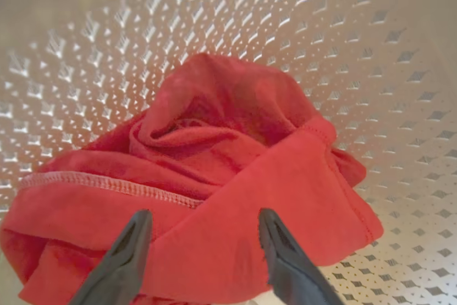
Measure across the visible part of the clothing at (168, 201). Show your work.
True size ~ 12.2 cm
Edge pixels: (112, 131), (246, 300)
Apparent size = sqrt((246 - 112)**2 + (300 - 131)**2) = 216 px
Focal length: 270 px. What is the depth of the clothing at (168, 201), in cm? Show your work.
Depth = focal length * true size / apparent size = 270 * 12.2 / 216 = 15.2 cm
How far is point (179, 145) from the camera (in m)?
0.147
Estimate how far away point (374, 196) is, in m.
0.206
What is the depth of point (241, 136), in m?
0.151
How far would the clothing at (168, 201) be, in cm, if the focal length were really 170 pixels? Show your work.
Depth = focal length * true size / apparent size = 170 * 12.2 / 216 = 9.6 cm
